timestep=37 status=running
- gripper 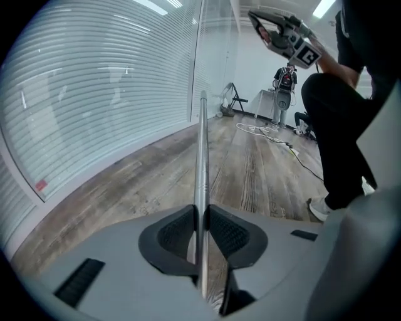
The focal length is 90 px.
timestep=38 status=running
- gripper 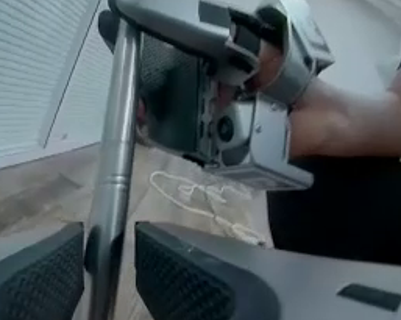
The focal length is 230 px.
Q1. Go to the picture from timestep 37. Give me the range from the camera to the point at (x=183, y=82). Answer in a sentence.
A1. The distance from the camera to the point at (x=183, y=82) is 60.3 cm.

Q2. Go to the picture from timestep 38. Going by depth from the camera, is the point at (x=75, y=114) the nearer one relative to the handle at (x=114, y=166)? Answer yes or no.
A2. No

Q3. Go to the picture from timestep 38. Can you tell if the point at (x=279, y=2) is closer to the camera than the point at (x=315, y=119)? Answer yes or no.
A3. Yes

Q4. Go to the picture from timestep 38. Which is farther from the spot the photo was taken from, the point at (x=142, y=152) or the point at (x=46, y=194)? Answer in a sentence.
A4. Between the point at (x=46, y=194) and the point at (x=142, y=152), the one that lies farther from the camera is the point at (x=142, y=152).

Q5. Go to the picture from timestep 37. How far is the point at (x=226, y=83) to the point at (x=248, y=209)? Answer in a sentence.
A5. The point at (x=226, y=83) and the point at (x=248, y=209) sit about 211.3 cm from each other.

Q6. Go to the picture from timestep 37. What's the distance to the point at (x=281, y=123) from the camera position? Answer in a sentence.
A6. The camera's distance to the point at (x=281, y=123) comes out to 178.1 cm.

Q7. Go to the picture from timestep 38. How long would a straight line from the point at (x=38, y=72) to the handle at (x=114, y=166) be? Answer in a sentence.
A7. The actual distance between the point at (x=38, y=72) and the handle at (x=114, y=166) is close to 69.0 cm.

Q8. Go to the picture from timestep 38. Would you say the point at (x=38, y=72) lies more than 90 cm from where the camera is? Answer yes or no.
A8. No

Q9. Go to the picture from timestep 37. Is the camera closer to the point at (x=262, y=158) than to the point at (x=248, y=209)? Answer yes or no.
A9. No

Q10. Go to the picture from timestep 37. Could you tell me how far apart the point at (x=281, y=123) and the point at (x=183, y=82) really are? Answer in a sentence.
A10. The distance of the point at (x=281, y=123) from the point at (x=183, y=82) is about 238.8 cm.

